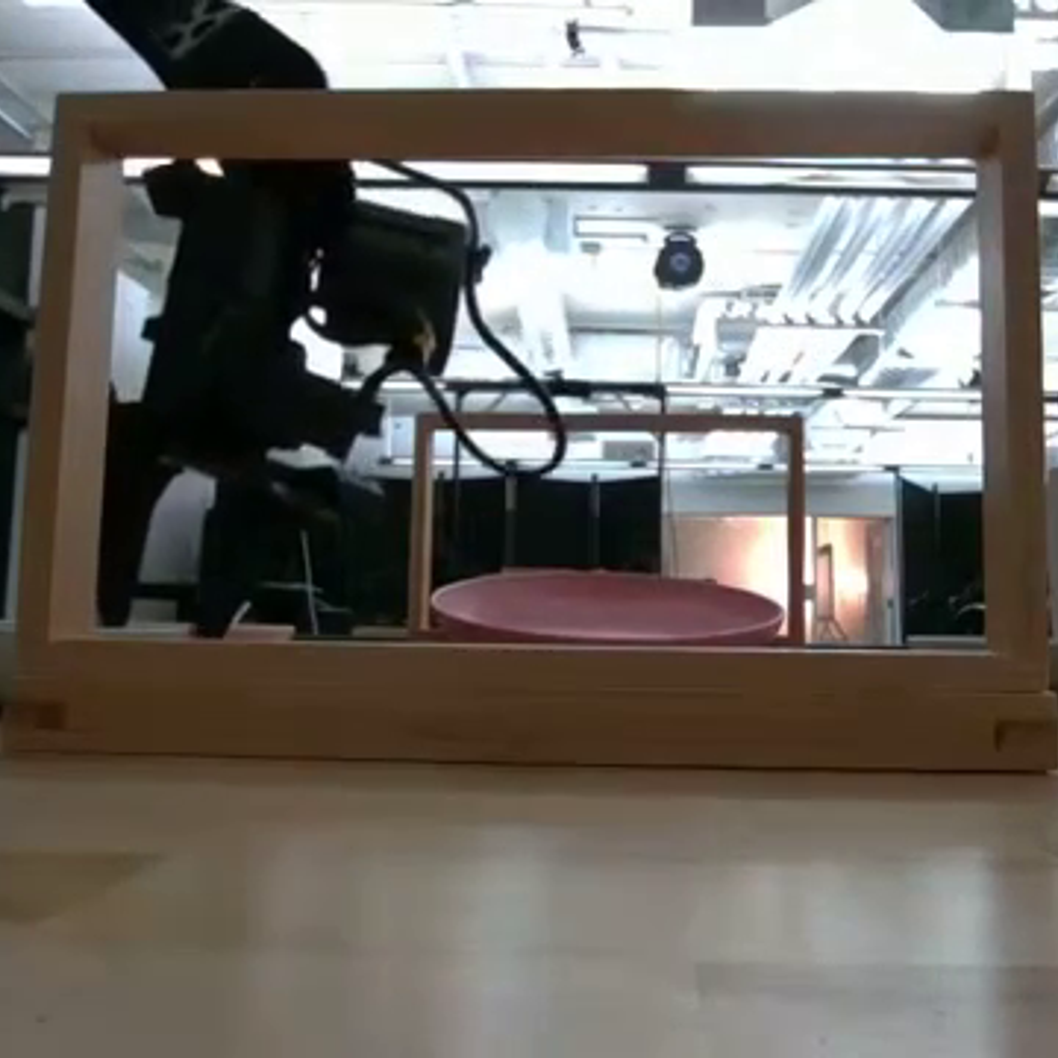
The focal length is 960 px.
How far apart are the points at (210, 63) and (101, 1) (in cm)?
6.2
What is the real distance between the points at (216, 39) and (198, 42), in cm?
0.8
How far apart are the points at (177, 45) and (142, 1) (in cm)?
2.8
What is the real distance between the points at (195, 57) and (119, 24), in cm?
5.3
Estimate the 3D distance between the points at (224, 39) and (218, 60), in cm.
1.0
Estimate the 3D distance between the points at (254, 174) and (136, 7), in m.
0.085
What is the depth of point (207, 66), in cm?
43.3
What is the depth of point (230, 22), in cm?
43.8
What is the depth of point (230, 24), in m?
0.437
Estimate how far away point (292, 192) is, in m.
0.481
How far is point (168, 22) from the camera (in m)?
0.441
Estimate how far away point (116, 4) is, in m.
0.435
